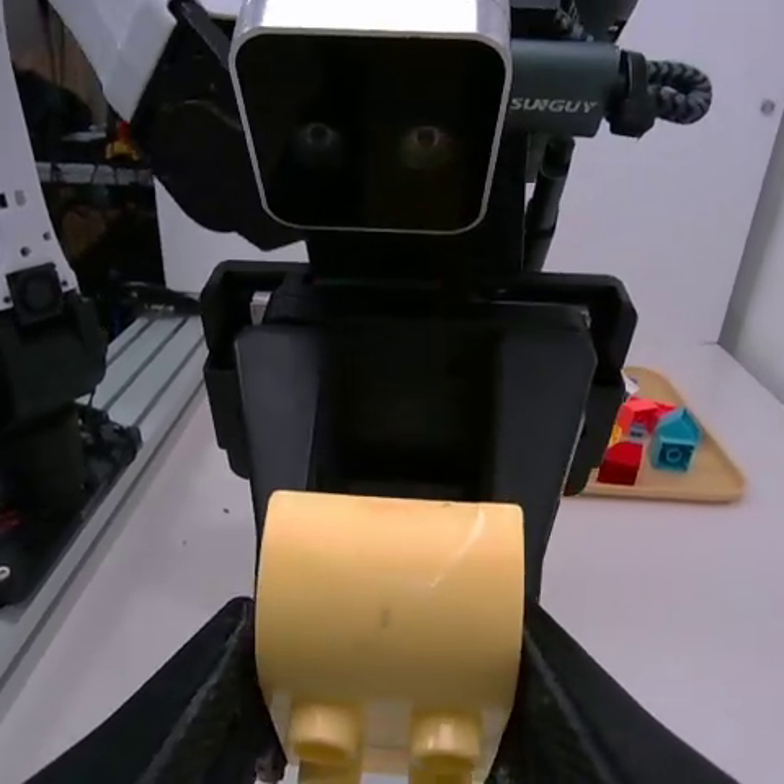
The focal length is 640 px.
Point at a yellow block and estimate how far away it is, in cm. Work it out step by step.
Location: (392, 590)
Edges: (255, 637), (521, 637)
Size in the image = 521 − 255 = 266 px
Actual size ≈ 3.1 cm
Distance from the camera = focal length × actual size ÷ size in the image = 640 × 3.1 ÷ 266 = 7.5 cm
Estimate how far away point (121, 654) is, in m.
0.401
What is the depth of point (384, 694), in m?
0.077
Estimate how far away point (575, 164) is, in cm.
80.2
